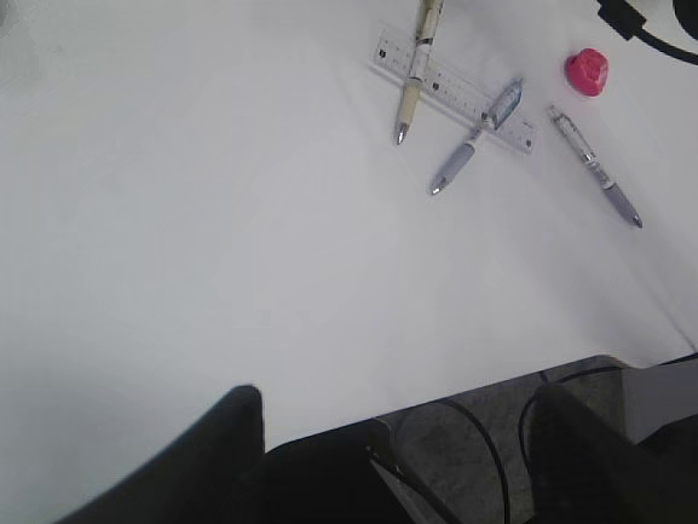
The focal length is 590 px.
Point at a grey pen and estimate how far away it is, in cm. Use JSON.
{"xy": [611, 190], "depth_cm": 58.3}
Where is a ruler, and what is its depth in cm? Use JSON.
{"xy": [444, 87], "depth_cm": 49.7}
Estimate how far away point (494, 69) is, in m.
0.533
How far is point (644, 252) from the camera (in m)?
0.607
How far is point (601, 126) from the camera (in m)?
0.596
